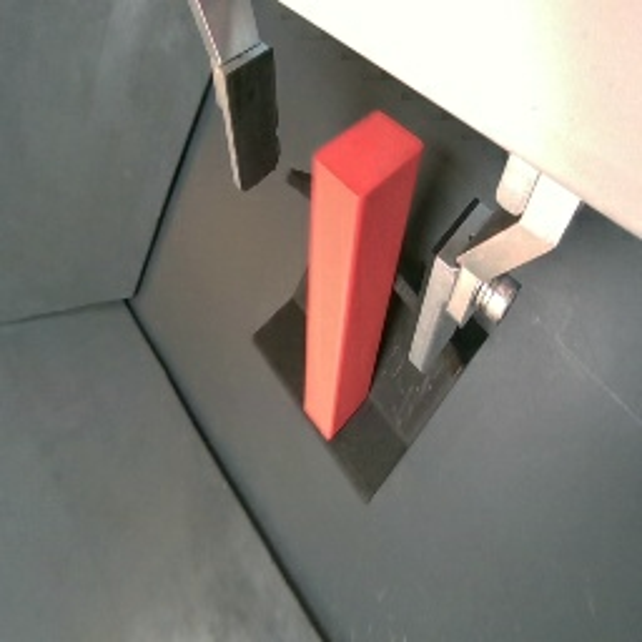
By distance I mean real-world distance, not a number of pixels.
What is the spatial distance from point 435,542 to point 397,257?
0.537 ft

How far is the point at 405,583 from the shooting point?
0.927 ft

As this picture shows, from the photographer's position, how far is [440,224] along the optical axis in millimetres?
247

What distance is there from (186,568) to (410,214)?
284 millimetres

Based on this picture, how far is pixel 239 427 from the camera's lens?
14.01 inches

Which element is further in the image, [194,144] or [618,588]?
[194,144]

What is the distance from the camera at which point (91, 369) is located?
1.305 ft

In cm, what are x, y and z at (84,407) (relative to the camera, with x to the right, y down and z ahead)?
(-22.7, 6.4, 38.4)

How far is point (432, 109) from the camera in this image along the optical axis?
0.803ft

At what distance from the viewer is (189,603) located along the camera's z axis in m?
0.325

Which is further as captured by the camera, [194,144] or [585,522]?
[194,144]

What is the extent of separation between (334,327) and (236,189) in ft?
0.599

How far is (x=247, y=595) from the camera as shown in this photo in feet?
1.071

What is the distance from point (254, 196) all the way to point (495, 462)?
0.758 ft

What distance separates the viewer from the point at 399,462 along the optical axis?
0.906 feet

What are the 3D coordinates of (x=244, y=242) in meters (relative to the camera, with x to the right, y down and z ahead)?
(-0.059, -0.050, 0.333)

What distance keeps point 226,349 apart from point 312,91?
179 mm

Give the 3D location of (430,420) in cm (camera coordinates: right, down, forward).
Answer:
(7.8, 5.0, 26.2)

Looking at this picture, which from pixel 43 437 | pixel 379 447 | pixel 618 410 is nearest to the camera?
pixel 618 410

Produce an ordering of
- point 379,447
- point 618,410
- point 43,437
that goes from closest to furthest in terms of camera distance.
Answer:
point 618,410 → point 379,447 → point 43,437

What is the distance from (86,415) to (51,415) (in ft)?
0.114

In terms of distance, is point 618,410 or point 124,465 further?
point 124,465

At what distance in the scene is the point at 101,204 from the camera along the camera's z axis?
37.0cm
